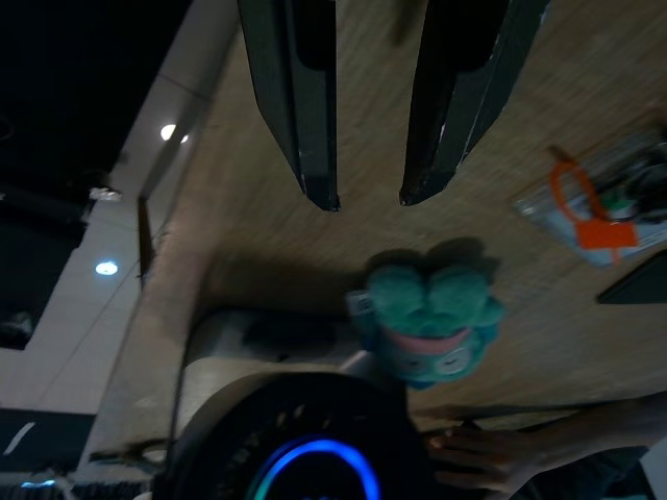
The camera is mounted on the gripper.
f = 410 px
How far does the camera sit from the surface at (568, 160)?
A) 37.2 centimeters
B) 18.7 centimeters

B)

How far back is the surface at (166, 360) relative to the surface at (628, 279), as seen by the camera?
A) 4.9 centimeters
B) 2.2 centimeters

A)

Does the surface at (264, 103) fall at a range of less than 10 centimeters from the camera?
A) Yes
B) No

A)

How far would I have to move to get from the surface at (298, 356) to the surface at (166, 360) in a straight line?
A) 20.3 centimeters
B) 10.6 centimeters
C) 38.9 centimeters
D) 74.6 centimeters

B)

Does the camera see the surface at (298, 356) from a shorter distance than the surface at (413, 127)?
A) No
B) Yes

A)

